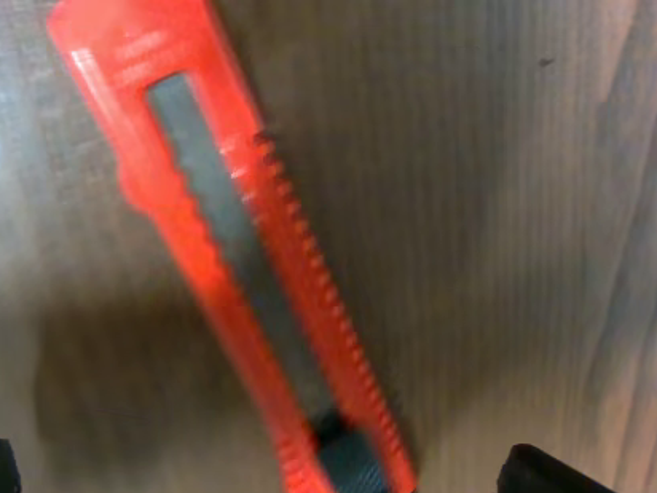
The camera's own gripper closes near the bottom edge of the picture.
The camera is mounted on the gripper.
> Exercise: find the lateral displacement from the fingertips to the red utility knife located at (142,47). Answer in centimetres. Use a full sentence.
The off-center distance of the red utility knife located at (142,47) from the gripper centerline is 1.7 centimetres to the left.
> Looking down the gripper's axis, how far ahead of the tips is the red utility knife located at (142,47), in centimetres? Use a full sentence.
Along where the gripper points, the separation between its tips and the red utility knife located at (142,47) is 2.0 centimetres.
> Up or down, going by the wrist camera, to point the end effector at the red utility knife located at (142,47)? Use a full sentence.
For pointing at the red utility knife located at (142,47), the required shift in the wrist image is up.
